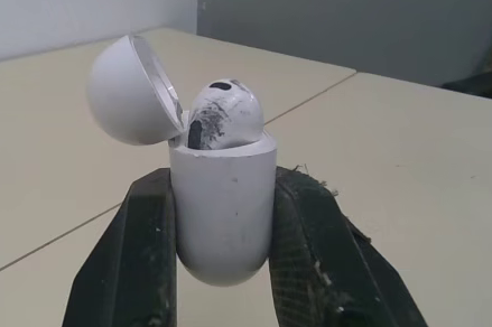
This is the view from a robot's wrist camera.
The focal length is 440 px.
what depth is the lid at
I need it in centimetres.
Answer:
7.5
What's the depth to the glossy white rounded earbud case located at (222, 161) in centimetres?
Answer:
7.3
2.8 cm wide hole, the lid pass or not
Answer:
yes
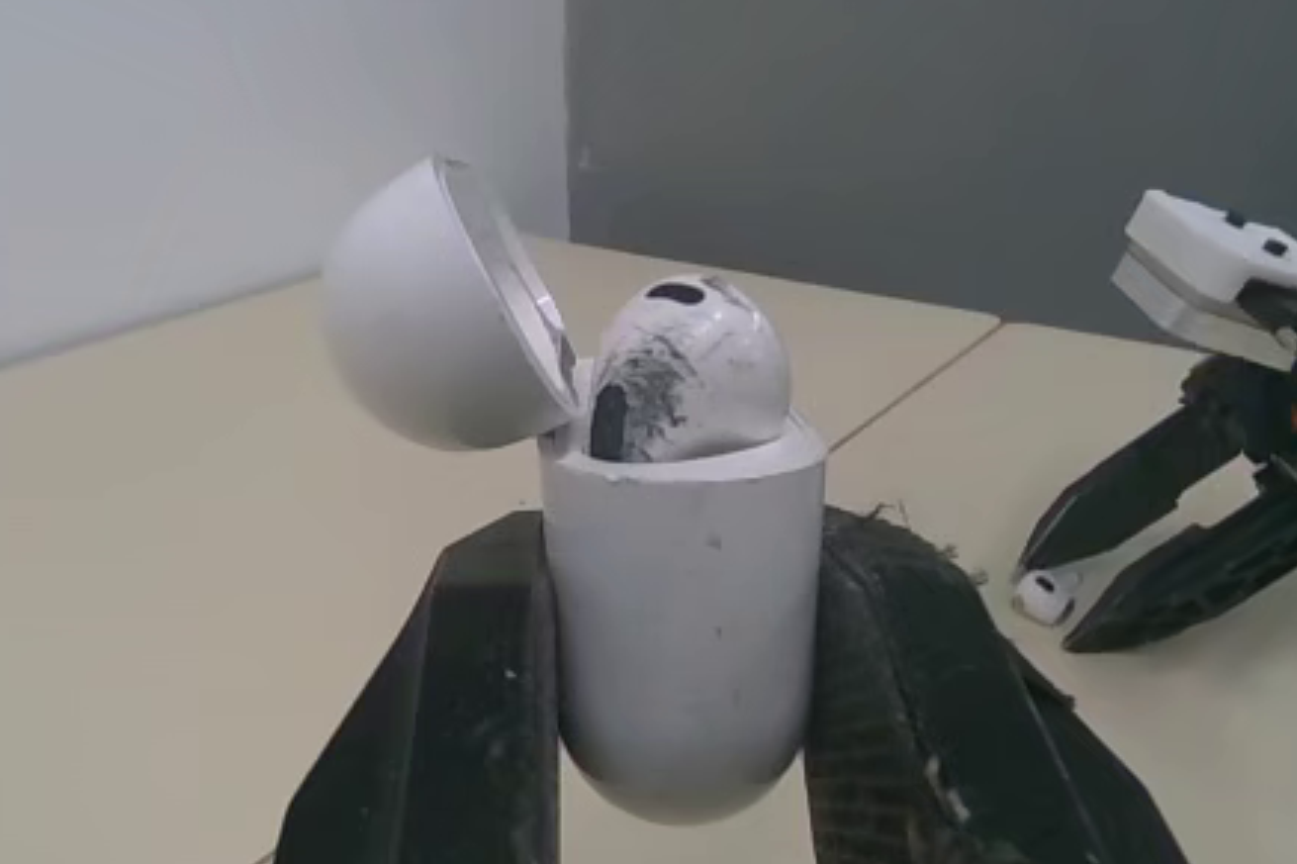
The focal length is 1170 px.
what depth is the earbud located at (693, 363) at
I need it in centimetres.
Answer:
7.6
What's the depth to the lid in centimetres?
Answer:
7.3
